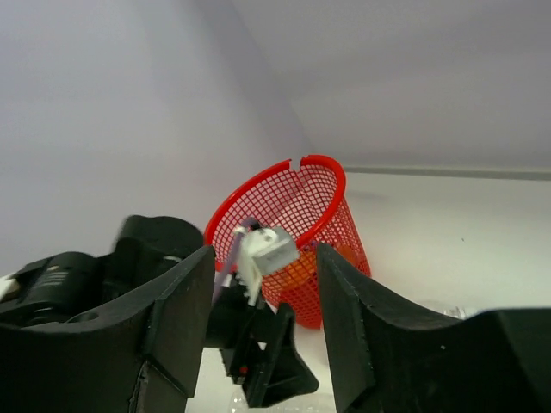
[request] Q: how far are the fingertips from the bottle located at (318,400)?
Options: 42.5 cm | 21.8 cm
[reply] 42.5 cm
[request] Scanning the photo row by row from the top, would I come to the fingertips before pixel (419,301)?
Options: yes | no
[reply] yes
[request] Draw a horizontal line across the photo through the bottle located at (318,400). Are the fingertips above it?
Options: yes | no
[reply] yes
